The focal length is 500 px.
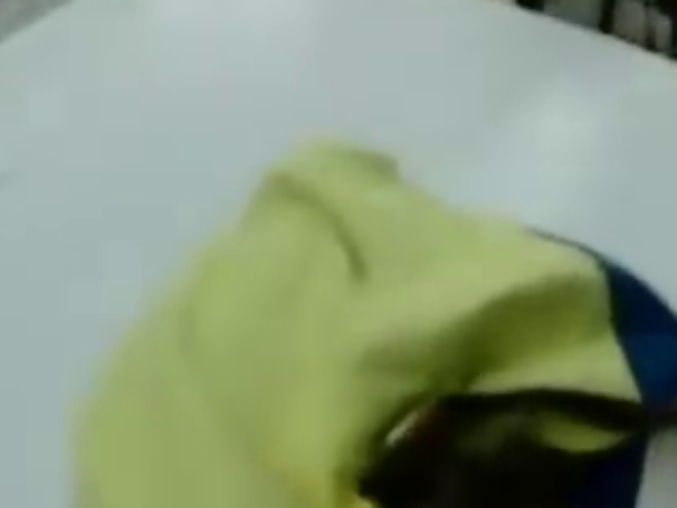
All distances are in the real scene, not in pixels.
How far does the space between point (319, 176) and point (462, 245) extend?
86 mm

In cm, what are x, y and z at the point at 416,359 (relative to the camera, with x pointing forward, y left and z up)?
(16.7, -2.6, -3.6)

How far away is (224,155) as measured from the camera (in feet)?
1.091

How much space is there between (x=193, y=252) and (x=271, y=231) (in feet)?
0.186

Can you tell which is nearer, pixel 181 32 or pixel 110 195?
pixel 110 195

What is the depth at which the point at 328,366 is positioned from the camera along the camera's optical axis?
0.169 meters

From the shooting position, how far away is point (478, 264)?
0.662ft

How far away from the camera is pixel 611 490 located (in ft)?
0.512

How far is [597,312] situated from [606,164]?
15.1 centimetres

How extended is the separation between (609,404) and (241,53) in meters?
0.437

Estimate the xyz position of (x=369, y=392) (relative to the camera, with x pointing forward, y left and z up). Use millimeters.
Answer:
(161, -10, -45)

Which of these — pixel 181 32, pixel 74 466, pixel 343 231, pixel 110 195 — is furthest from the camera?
pixel 181 32

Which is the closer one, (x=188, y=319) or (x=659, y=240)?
(x=188, y=319)

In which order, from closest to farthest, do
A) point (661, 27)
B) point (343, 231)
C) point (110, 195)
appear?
point (343, 231) < point (110, 195) < point (661, 27)

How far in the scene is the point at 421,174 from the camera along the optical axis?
296mm

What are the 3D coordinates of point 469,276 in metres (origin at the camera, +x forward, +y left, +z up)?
(0.195, -0.052, -0.009)

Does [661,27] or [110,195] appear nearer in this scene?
[110,195]

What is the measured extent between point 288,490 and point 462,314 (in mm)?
86

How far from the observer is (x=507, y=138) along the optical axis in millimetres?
319

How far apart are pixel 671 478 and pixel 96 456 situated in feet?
0.773

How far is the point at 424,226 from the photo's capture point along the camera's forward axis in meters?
0.237

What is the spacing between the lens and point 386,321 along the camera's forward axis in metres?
0.177

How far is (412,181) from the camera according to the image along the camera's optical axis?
29.3 cm
